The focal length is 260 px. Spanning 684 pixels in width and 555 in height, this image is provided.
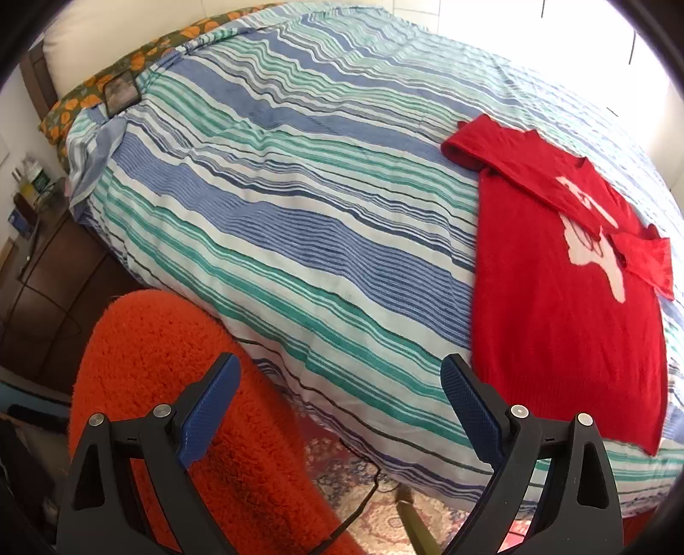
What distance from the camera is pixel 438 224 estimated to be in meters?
0.22

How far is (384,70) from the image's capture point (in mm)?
436

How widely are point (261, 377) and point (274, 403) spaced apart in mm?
19

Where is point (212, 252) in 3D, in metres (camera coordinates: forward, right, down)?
(0.186, -0.097, -0.023)

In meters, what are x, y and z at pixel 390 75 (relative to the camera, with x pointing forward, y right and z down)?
(0.421, 0.112, -0.435)

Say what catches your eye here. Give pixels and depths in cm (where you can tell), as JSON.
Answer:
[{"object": "striped bedspread", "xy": [299, 205], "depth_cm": 22.3}, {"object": "orange fluffy cloth", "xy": [153, 349], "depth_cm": 11.8}, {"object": "nightstand", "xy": [39, 265]}, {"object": "floral pillow", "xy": [128, 73]}, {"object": "small red sweater", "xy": [564, 278], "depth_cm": 17.9}, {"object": "patterned rug", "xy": [385, 512]}]

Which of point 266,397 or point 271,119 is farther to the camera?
point 271,119

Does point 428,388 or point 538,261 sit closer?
point 428,388

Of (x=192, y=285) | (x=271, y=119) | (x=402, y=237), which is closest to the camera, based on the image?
(x=192, y=285)

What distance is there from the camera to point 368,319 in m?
0.16

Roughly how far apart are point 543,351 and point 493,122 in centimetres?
34.6

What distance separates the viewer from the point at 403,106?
1.129ft

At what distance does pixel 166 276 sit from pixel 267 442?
152 millimetres

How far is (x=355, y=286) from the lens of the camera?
6.90 inches

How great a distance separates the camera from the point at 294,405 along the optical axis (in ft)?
0.54

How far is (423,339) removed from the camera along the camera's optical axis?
0.16 metres

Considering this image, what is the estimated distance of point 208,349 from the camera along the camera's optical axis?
0.458ft

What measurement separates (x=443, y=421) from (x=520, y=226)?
0.20 m
